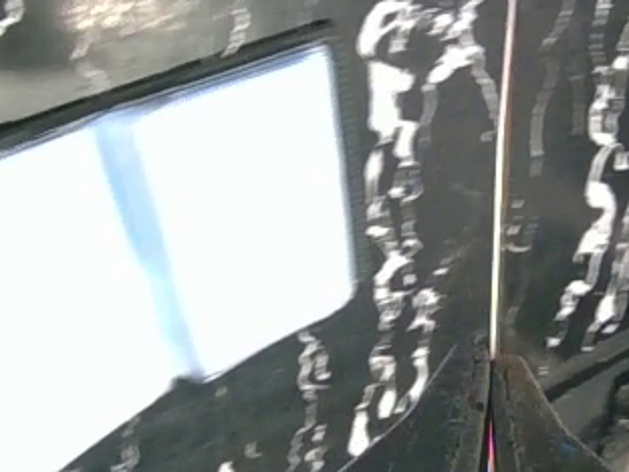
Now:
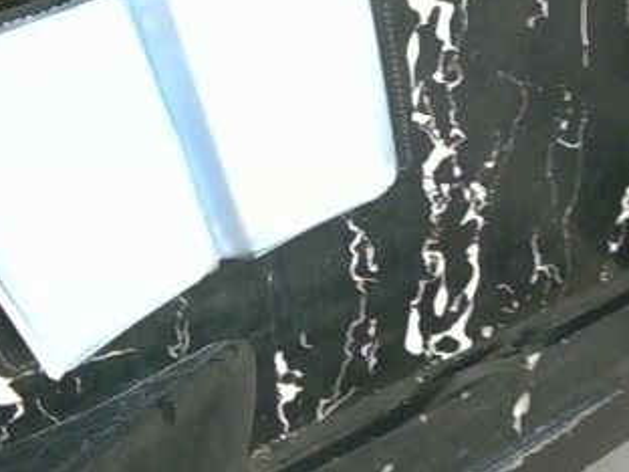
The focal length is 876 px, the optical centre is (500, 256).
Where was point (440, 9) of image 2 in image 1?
[402, 128]
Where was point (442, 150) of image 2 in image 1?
[396, 260]
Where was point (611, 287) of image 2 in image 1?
[549, 379]
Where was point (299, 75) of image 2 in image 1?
[264, 200]
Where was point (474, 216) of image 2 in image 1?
[424, 321]
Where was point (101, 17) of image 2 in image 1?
[69, 152]
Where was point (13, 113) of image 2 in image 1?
out of view
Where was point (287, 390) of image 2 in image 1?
out of view
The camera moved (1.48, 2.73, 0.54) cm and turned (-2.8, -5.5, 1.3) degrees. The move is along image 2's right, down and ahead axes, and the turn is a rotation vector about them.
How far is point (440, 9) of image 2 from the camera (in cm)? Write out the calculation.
Same point in image 1: (402, 128)
Lens distortion: small
With the camera's turn undone = (402, 128) rotated by (2.8, 5.5, -1.3) degrees = (483, 86)
Parallax in y = 86 - 9 = 77 px
Pixels from centre = 86 - 256 = -170 px
Depth = (focal length · move down - pixels from centre · move ahead) / parallax = (876 · 2.73 - (-170) · 0.54) / 77 = (2391.48 - (-91.8)) / 77 = 2483.28 / 77 = 32.3 cm
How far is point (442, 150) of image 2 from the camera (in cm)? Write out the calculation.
Same point in image 1: (396, 260)
Lens distortion: small
With the camera's turn undone = (396, 260) rotated by (2.8, 5.5, -1.3) degrees = (480, 219)
Parallax in y = 219 - 150 = 69 px
Pixels from centre = 219 - 256 = -37 px
Depth = (focal length · move down - pixels from centre · move ahead) / parallax = (876 · 2.73 - (-37) · 0.54) / 69 = (2391.48 - (-19.98)) / 69 = 2411.46 / 69 = 34.9 cm
